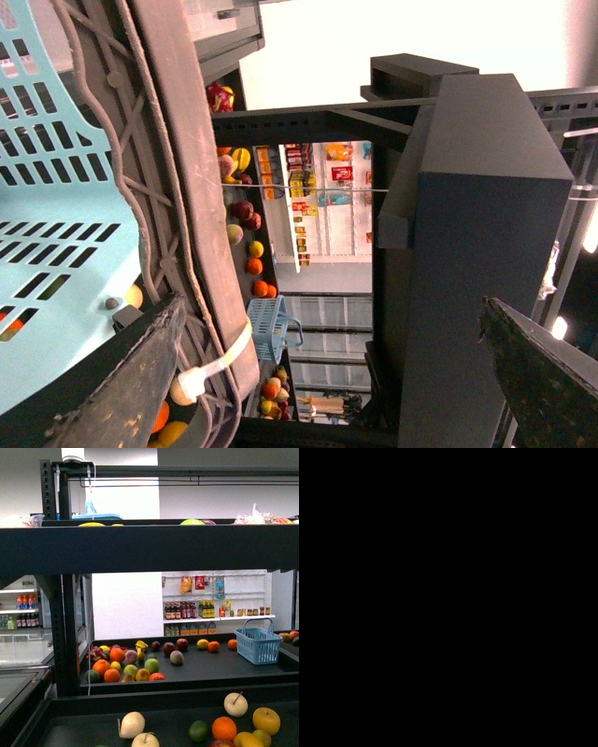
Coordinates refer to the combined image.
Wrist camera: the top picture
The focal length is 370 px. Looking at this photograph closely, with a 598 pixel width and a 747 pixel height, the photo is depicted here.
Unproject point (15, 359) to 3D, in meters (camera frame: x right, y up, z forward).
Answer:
(-0.149, -0.069, 0.194)

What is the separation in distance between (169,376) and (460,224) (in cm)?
25.7

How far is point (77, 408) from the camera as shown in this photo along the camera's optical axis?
0.198ft

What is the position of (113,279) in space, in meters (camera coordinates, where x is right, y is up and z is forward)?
(-0.120, -0.034, 0.241)

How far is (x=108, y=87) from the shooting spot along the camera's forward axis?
89 millimetres

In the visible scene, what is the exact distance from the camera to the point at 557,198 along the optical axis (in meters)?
0.264

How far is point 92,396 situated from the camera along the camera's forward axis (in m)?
0.063

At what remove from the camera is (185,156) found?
0.336 feet

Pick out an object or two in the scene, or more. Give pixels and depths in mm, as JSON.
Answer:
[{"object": "shelf", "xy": [486, 235], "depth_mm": 290}, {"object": "pale teal plastic lattice basket", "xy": [56, 235], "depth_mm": 288}]

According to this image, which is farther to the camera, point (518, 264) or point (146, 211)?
point (518, 264)

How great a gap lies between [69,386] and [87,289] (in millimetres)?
196

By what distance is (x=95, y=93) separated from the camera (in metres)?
0.088

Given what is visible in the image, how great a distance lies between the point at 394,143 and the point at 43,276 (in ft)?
1.466

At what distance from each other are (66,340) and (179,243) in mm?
143

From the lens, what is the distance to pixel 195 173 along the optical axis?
0.107 m

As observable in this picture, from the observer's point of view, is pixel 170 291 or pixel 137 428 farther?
pixel 170 291

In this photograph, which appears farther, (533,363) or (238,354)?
(238,354)

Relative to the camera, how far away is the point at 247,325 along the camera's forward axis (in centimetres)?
14.5
